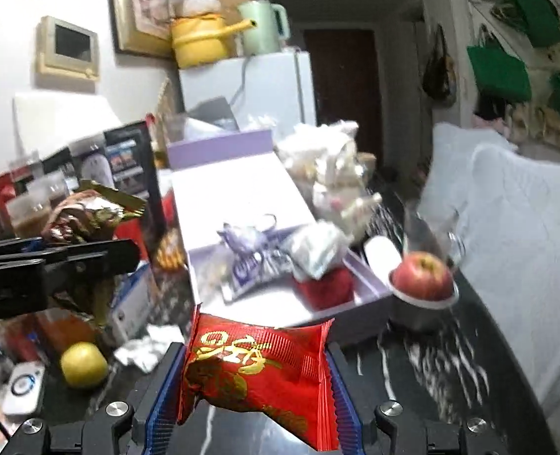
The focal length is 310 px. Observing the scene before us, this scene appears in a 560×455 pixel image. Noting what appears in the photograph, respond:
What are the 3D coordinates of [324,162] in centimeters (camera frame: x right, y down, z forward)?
(7.8, -11.2, 51.7)

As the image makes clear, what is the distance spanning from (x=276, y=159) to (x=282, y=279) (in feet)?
0.924

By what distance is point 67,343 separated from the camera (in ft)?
0.988

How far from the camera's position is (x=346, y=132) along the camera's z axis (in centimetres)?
62.7

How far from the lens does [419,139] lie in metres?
2.968

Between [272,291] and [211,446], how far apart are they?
248mm

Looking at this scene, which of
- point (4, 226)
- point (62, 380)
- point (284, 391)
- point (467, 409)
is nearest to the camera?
point (284, 391)

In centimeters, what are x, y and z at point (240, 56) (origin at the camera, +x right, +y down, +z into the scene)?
(-15.7, -76.0, 118.7)

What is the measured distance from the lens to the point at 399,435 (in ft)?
0.194

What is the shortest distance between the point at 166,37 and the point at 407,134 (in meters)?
2.939

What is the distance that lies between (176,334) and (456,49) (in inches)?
90.07

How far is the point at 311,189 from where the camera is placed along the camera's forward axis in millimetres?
654

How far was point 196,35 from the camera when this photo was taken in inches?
37.61

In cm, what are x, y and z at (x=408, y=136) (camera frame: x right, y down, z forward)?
(147.8, -108.0, 319.6)

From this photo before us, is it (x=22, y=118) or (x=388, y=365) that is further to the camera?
(x=22, y=118)

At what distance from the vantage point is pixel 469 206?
1.842 feet

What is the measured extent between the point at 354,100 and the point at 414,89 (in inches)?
36.53

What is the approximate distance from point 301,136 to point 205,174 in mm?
220

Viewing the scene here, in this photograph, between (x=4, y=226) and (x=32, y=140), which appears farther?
(x=32, y=140)

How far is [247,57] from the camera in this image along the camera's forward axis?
3.428ft

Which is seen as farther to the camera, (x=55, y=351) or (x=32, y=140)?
(x=32, y=140)

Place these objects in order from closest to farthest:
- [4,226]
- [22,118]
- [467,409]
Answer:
[467,409]
[4,226]
[22,118]

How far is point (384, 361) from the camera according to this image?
305mm
